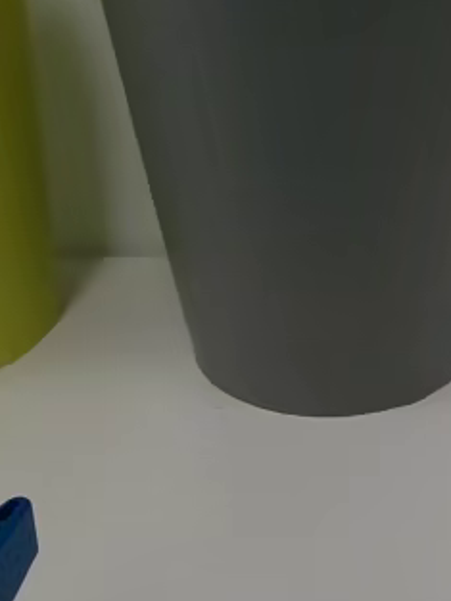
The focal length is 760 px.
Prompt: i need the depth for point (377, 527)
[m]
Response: 0.292 metres

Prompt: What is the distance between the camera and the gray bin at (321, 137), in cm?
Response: 28.2 centimetres

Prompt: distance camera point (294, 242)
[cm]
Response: 31.1 centimetres

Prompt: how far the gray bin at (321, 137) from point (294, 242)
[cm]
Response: 4.8 centimetres

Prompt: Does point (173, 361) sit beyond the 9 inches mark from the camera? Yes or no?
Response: Yes

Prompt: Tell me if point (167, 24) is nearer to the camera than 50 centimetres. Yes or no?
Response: Yes

